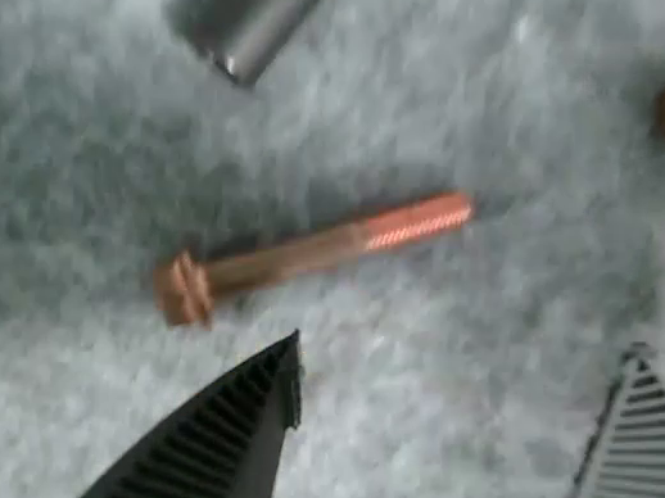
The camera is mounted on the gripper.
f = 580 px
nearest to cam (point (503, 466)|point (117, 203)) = point (117, 203)
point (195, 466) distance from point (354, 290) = 0.062 meters
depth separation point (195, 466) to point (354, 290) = 0.050 meters
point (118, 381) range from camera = 0.131 meters
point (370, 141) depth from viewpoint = 0.138 meters
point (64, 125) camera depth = 0.124 meters
